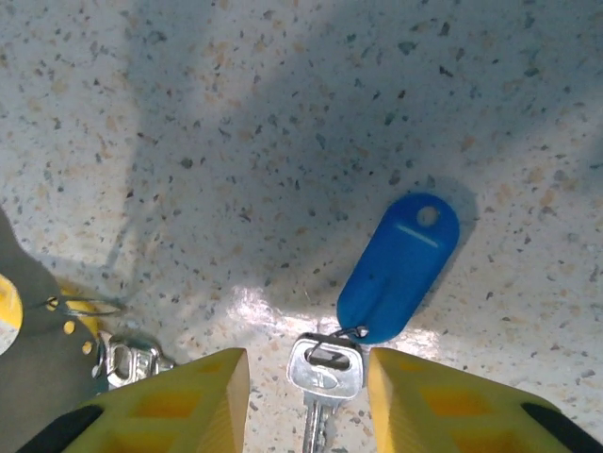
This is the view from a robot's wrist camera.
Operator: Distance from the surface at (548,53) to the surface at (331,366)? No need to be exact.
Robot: ~107 millimeters
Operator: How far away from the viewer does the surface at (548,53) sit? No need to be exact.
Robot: ~90 millimeters
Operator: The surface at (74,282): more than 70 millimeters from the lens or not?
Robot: yep
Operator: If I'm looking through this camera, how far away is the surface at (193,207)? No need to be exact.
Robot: ~116 millimeters
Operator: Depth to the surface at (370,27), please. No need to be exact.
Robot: ~96 millimeters
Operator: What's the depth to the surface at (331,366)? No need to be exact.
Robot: ~121 millimeters
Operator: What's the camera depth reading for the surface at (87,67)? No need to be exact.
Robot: ~112 millimeters
